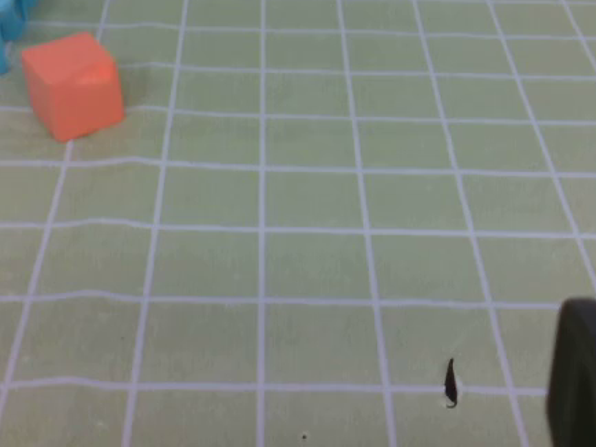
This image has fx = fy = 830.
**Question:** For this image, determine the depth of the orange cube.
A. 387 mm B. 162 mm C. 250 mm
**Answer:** A

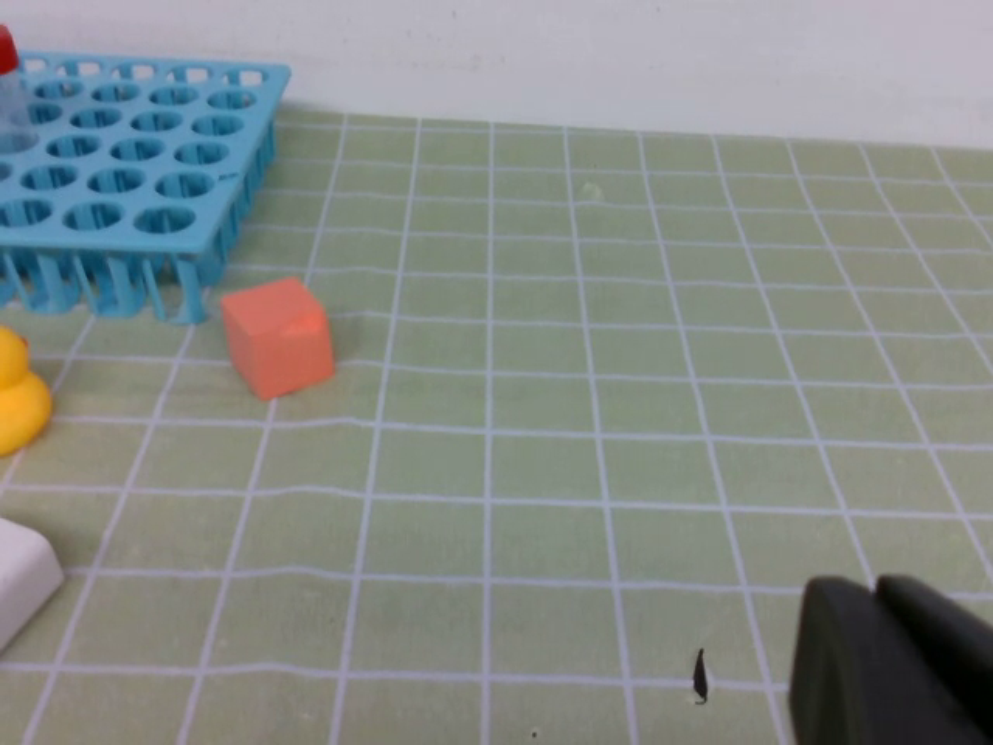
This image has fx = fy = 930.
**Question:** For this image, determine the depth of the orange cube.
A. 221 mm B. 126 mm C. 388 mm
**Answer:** C

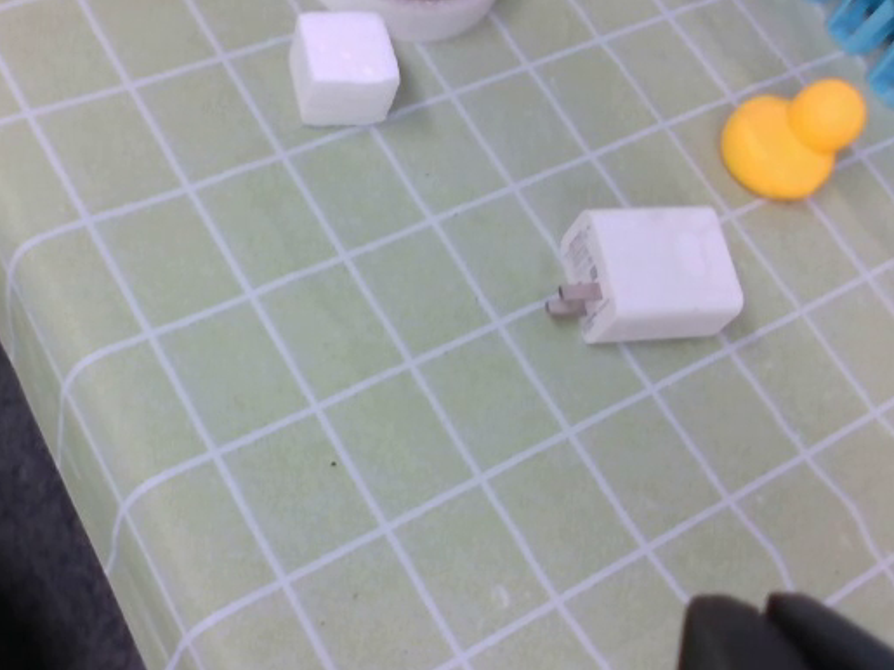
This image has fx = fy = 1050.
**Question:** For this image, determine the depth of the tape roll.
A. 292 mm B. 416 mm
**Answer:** B

